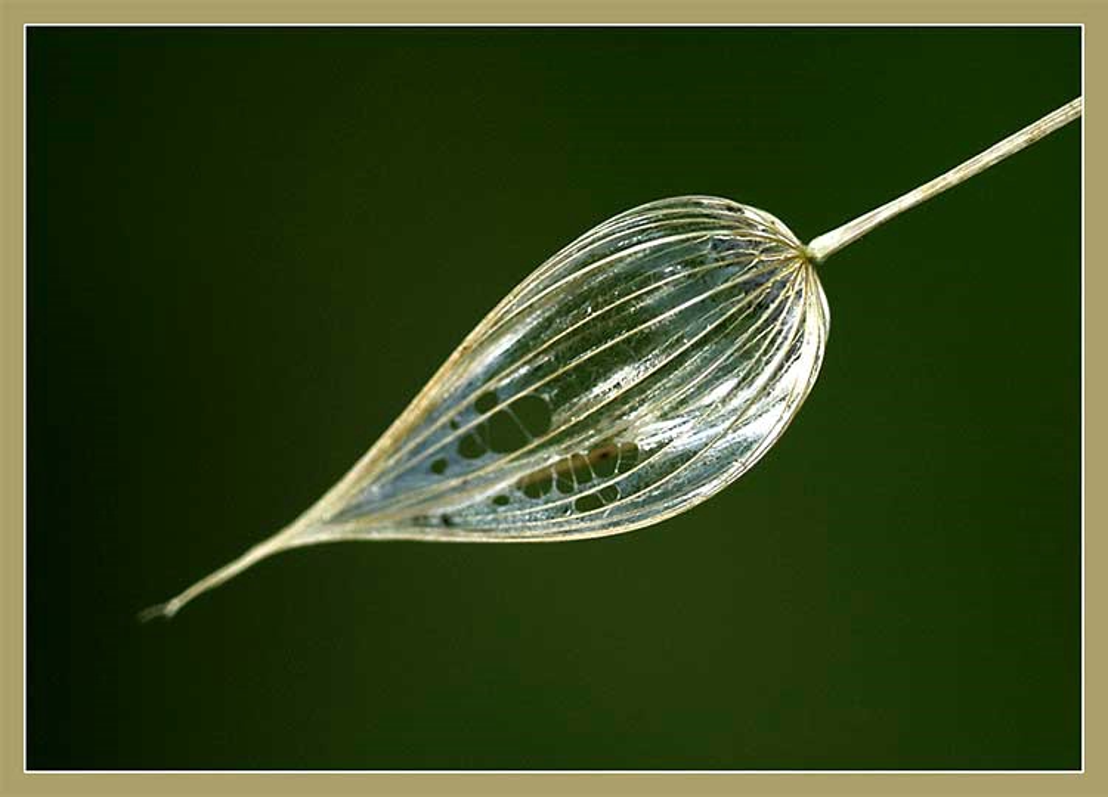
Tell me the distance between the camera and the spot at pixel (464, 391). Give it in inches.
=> 2.7 inches
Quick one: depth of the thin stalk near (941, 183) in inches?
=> 2.4 inches
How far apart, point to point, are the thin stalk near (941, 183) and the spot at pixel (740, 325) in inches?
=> 0.4 inches
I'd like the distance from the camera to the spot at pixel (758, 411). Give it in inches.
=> 2.6 inches
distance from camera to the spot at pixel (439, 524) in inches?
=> 2.7 inches
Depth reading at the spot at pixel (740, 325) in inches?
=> 2.7 inches
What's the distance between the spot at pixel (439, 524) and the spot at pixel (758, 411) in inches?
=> 0.6 inches
